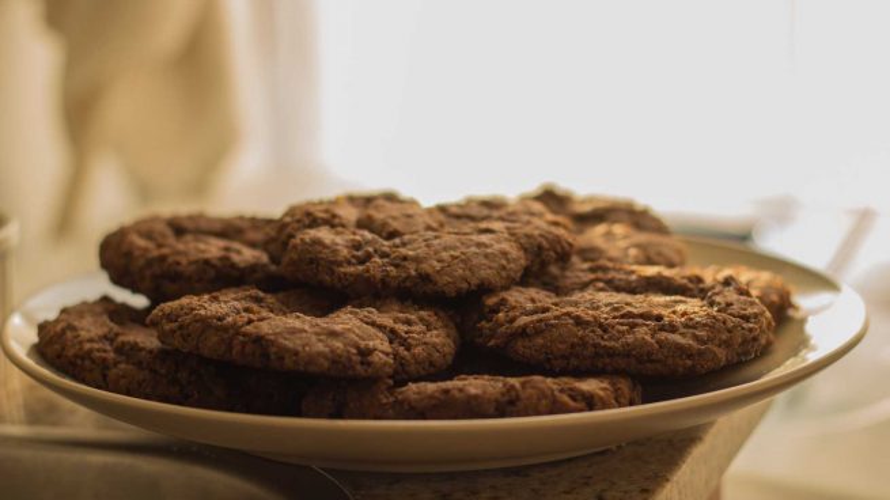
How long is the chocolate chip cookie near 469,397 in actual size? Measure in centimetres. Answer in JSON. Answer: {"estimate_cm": 8.6}
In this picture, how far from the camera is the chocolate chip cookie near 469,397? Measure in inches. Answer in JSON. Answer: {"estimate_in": 15.7}
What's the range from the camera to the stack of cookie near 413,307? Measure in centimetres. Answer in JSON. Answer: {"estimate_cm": 44.2}
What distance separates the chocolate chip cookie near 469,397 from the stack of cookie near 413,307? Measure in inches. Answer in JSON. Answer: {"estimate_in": 2.0}
